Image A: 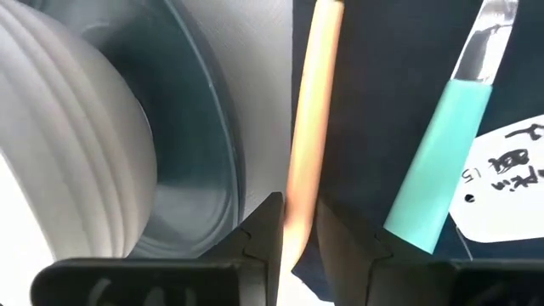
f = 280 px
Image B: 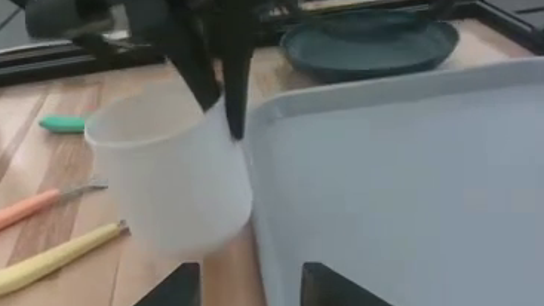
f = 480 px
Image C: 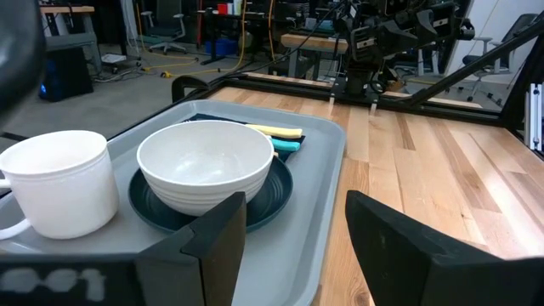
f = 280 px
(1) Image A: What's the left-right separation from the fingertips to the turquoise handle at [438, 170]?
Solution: Right by 4 cm
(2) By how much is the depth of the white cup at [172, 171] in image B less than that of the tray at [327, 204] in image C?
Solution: 8 cm
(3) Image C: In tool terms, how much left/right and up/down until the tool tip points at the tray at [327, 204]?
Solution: Right by 5 cm; down by 11 cm
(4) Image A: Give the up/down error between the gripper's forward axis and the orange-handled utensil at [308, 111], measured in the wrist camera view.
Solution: Up by 4 cm
